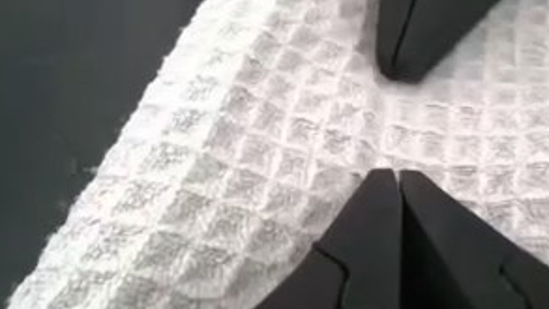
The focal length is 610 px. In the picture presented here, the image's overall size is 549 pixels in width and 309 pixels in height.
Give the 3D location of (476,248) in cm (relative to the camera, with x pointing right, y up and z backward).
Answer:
(2.5, -1.2, -7.4)

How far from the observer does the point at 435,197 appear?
0.300 feet

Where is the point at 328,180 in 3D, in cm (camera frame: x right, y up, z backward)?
(1.1, -0.5, -11.8)

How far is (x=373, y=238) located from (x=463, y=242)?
0.011m

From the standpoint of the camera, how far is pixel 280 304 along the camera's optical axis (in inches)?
2.51

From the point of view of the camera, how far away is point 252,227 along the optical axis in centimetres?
11.1

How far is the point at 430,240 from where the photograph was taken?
0.078m

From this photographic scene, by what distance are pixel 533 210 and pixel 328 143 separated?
0.133 feet

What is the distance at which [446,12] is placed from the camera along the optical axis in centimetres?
12.2

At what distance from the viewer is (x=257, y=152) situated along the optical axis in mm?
118

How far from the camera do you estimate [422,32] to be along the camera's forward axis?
0.405 ft

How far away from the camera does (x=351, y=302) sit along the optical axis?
0.206ft

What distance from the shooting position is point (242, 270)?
0.109 metres

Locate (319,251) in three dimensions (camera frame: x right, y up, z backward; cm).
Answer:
(0.6, -1.2, -7.5)
